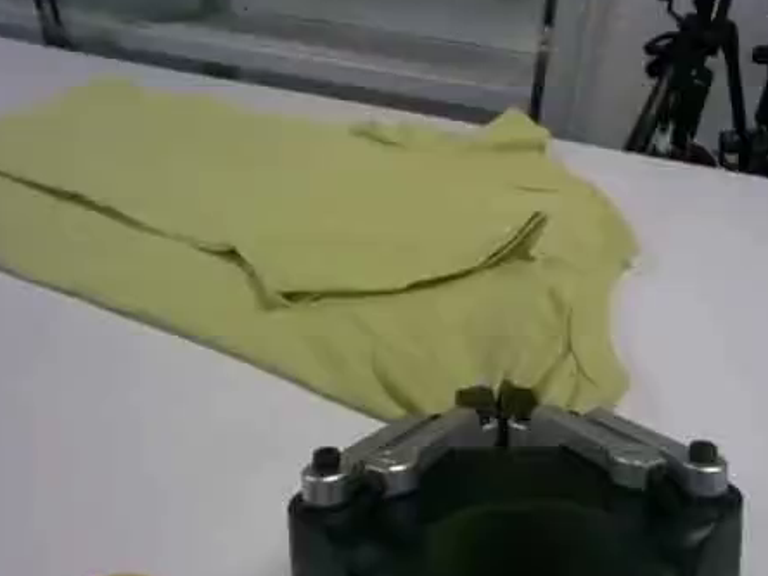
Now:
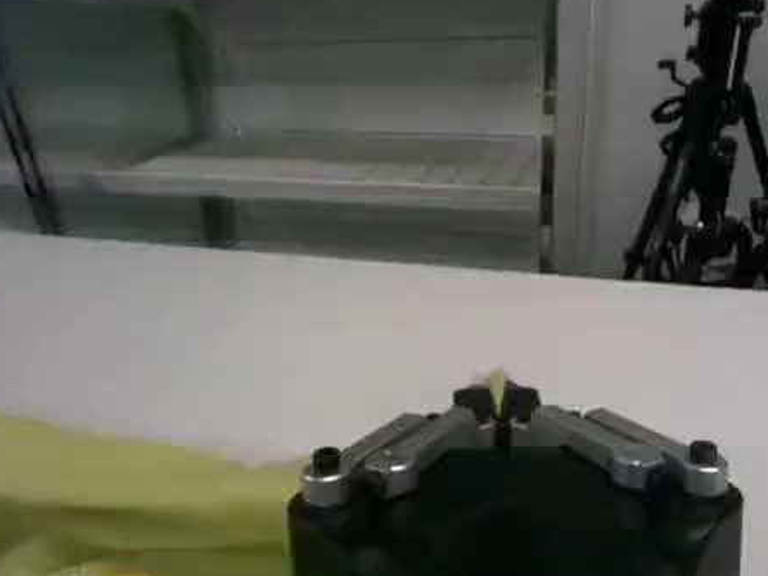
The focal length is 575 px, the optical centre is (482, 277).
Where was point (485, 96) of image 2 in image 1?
[492, 7]
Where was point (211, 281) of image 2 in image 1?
[237, 102]
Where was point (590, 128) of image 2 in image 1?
[587, 56]
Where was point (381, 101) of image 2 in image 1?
out of view
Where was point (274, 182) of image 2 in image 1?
[283, 57]
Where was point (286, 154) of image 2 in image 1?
[295, 36]
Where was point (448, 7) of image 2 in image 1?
out of view
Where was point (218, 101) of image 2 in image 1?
out of view
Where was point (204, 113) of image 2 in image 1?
out of view
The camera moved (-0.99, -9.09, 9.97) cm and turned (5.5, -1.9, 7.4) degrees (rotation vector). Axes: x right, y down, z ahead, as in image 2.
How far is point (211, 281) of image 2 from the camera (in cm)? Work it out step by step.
Same point in image 1: (237, 102)
Lens distortion: small
With the camera's turn undone = (237, 102) rotated by (-5.5, 1.9, -7.4) degrees = (248, 193)
Disparity in y = 193 - 281 = -88 px
Pixels from centre = 193 - 277 = -84 px
Depth = (focal length × move down - pixels from centre × move ahead) / disparity = (575 × (-9.09) - (-84) × 9.97) / (-88) = (-5226.75 - (-837.48)) / (-88) = -4389.27 / (-88) = 49.9 cm
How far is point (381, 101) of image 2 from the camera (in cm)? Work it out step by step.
Same point in image 1: out of view, so can't triangulate
Estimated depth ≈ 130.5 cm
